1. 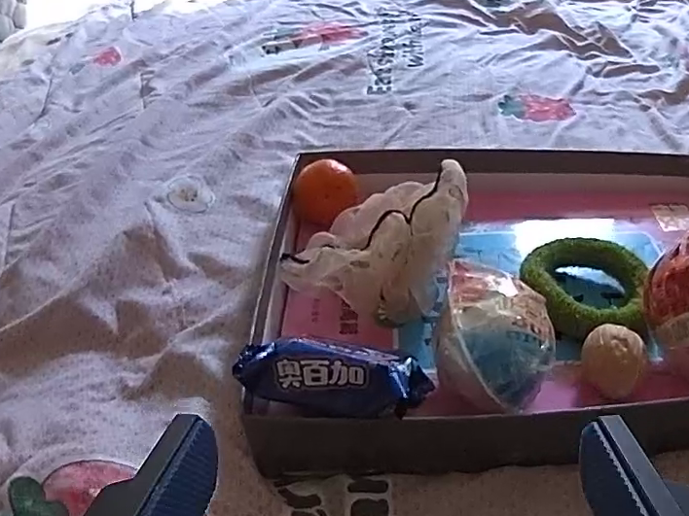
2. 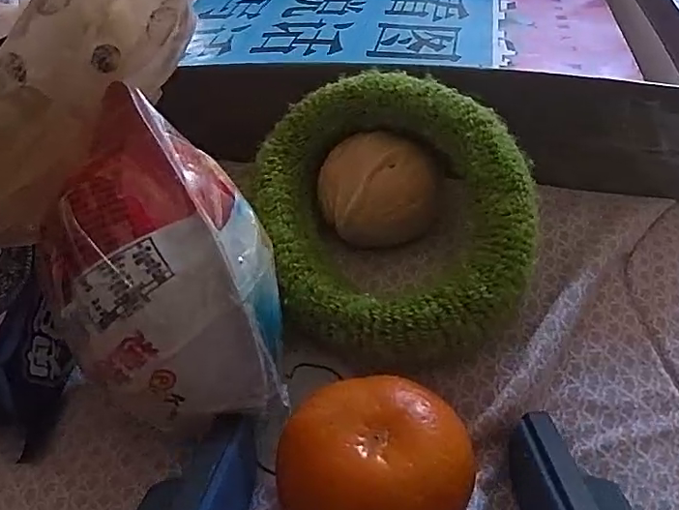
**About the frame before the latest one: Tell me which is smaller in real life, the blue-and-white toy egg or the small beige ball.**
small beige ball

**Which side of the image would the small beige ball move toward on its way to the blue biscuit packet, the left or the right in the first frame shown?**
left

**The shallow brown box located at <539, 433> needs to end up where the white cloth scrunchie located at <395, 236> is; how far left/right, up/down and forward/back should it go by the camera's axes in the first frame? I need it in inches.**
2.3 to the left, 3.2 up, 2.3 forward

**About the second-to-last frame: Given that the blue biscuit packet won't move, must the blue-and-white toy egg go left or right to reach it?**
left

